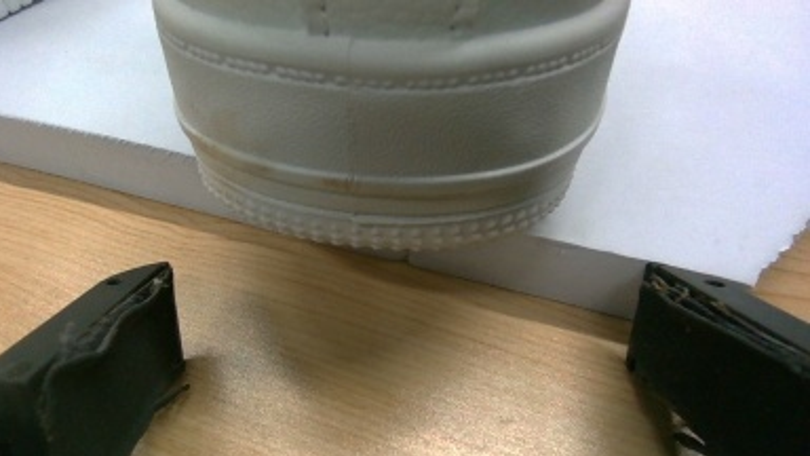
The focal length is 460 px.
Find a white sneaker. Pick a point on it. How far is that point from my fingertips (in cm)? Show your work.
Where the fingertips would meet: pixel (397, 288), depth ≈ 11.2 cm
White sneaker: pixel (387, 117), depth ≈ 6.0 cm
Ahead = object depth - fingertip depth = 6.0 - 11.2 = -5.2 cm
Right of the fingertips ≈ -0.6 cm
Down from the fingertips ≈ -2.6 cm
Total distance = √(ahead² + right² + down²) = √((-5.2)² + (-0.6)² + (-2.6)²) = 5.8 cm
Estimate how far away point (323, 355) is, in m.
0.099
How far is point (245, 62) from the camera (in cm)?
6.0
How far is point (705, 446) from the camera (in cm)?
7.1
